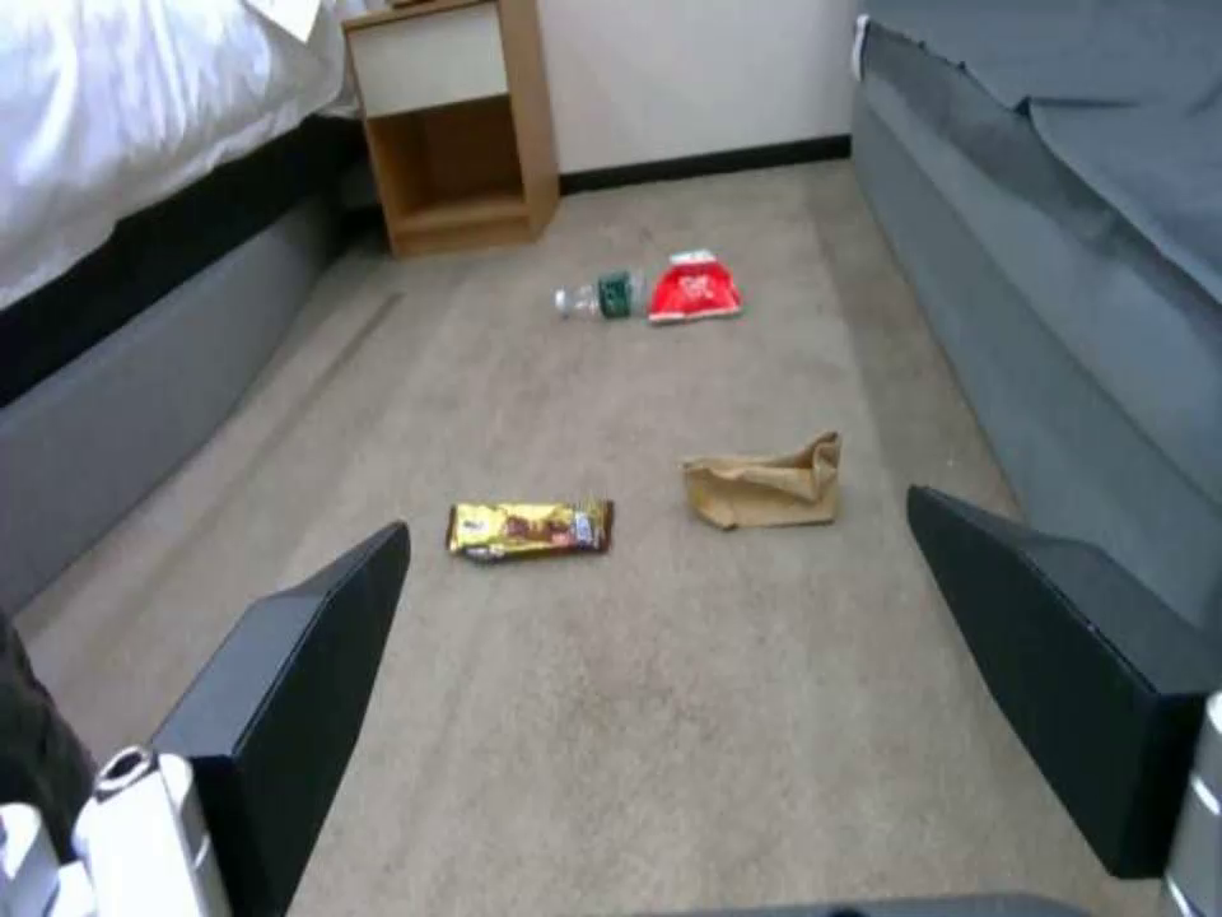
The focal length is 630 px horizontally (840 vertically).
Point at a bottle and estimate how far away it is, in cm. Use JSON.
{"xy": [618, 294], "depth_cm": 117.2}
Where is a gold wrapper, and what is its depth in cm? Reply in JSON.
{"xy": [485, 530], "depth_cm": 77.4}
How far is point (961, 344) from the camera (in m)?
0.843
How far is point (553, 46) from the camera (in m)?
1.702
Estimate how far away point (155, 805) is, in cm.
6.4
